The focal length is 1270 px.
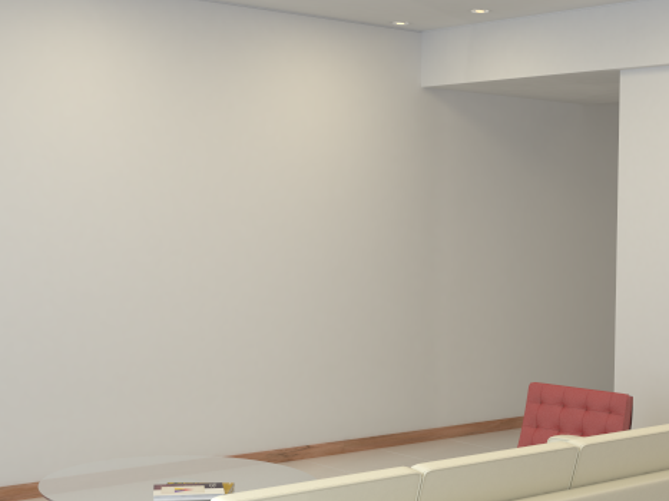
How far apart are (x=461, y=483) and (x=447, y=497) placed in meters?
0.07

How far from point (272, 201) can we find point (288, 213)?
6.4 inches

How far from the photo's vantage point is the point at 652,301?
809cm

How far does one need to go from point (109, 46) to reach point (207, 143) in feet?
3.03

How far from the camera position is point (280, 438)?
29.8 ft

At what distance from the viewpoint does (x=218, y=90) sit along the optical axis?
8.70m

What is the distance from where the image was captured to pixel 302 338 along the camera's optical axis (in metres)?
9.19

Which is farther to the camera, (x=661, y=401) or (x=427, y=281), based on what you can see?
(x=427, y=281)

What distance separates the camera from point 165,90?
8459 mm

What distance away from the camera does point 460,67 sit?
30.9 ft

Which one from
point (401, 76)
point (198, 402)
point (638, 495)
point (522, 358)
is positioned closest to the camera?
point (638, 495)

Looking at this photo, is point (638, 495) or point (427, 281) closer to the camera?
point (638, 495)

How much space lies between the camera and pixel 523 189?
10.5m

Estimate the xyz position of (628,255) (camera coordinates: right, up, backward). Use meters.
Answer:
(1.94, -0.03, -8.24)

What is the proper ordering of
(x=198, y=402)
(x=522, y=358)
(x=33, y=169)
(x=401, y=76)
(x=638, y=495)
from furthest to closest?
(x=522, y=358), (x=401, y=76), (x=198, y=402), (x=33, y=169), (x=638, y=495)

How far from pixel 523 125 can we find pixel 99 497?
5.51 m

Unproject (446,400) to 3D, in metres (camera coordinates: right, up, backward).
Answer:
(0.89, -1.19, -10.04)

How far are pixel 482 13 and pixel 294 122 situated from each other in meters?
1.54

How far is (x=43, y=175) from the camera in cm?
797

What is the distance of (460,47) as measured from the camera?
941 cm

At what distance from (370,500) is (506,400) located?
21.1ft

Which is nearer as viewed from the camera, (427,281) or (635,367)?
(635,367)

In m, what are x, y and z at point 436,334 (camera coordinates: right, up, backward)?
(0.80, -0.66, -9.95)
